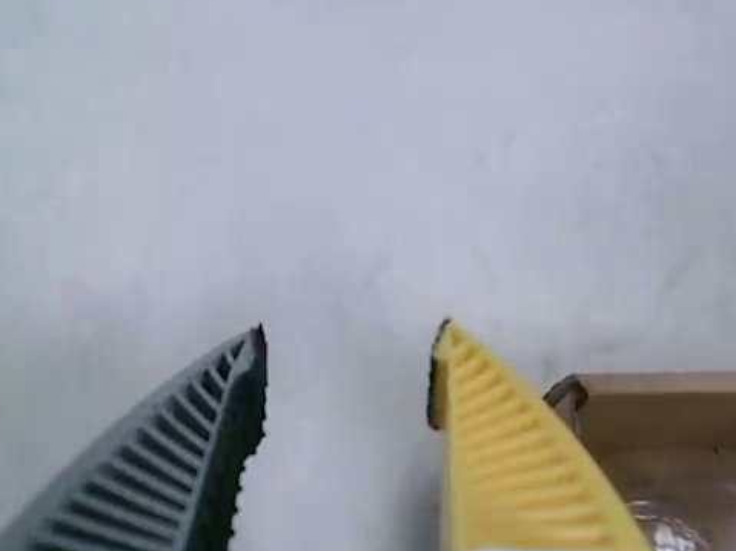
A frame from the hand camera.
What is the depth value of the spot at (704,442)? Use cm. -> 19.1 centimeters.
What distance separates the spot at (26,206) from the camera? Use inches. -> 9.4 inches.
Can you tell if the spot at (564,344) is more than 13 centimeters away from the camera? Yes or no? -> Yes.
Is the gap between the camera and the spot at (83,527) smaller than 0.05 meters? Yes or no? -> No.
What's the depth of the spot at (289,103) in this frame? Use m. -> 0.269 meters.
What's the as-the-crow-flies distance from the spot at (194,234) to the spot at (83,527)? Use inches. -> 6.5 inches.
